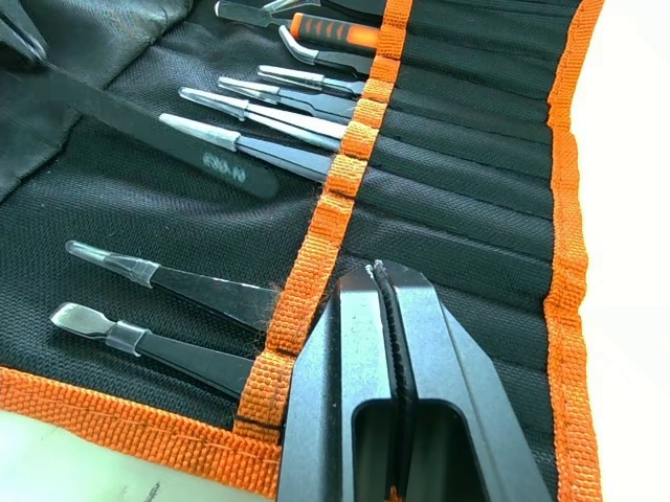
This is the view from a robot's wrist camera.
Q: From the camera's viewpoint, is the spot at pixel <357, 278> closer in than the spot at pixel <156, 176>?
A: Yes.
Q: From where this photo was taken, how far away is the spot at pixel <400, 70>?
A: 6.0 in.
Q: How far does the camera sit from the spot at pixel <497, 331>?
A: 4.2 in.
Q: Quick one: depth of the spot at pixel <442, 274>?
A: 4.5 in.
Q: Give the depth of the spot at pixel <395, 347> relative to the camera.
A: 2.7 in.
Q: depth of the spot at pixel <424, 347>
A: 2.6 in.
